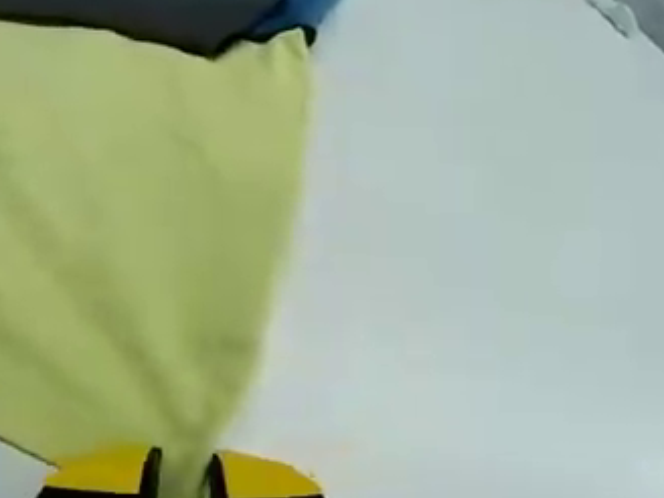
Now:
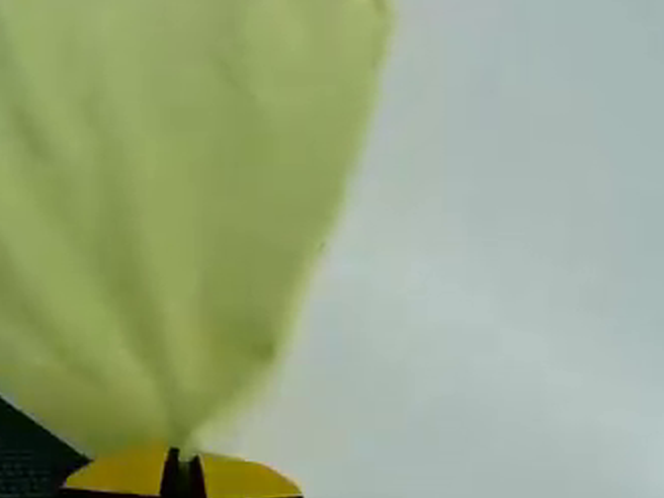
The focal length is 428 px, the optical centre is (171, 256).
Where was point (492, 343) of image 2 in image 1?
out of view
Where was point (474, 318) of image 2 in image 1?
out of view
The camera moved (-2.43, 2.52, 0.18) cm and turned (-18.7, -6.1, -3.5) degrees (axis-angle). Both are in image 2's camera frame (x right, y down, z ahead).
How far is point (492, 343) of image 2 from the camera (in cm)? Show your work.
In image 1: out of view, so can't triangulate
Estimated depth: about 11.3 cm
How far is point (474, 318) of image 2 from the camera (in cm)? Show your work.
In image 1: out of view, so can't triangulate
Estimated depth: about 11.6 cm
